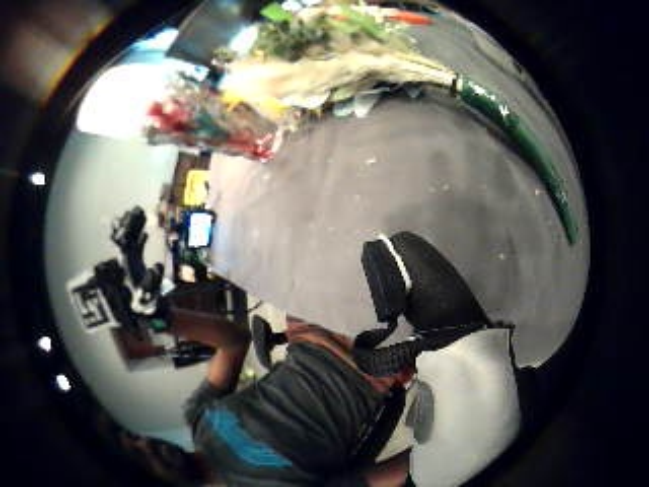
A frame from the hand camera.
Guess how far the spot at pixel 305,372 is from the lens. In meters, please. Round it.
Looks like 0.29 m.

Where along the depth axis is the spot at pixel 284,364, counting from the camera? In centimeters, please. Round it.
33 cm, roughly.

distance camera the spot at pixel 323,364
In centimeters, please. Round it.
30 cm or so.

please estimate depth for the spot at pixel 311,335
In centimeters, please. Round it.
The spot at pixel 311,335 sits about 37 cm away.

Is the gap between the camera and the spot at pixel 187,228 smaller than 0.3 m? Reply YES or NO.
NO

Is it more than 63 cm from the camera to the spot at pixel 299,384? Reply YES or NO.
NO

